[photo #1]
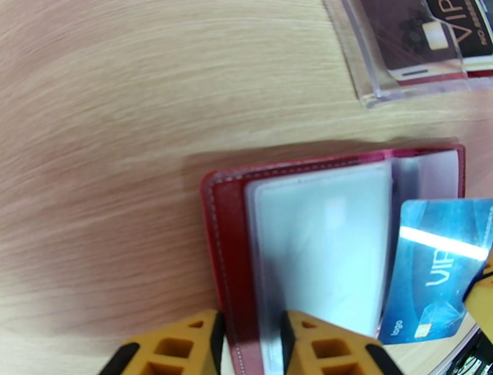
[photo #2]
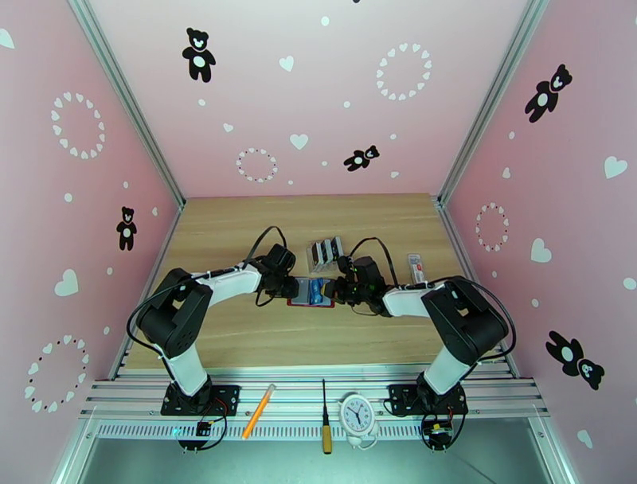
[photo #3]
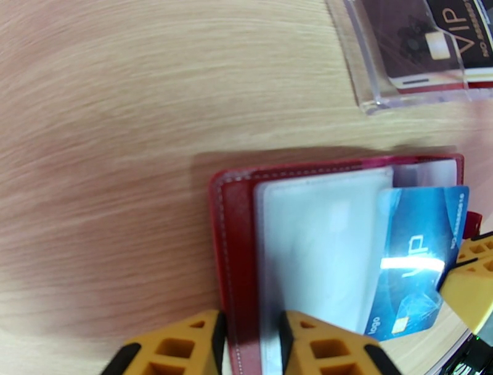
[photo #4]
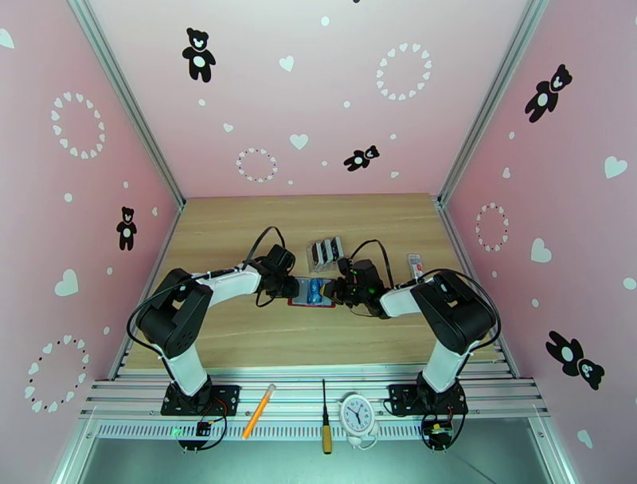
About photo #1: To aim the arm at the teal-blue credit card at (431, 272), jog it 3.2 inches right and 0.4 inches up.
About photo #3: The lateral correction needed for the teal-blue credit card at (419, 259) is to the right.
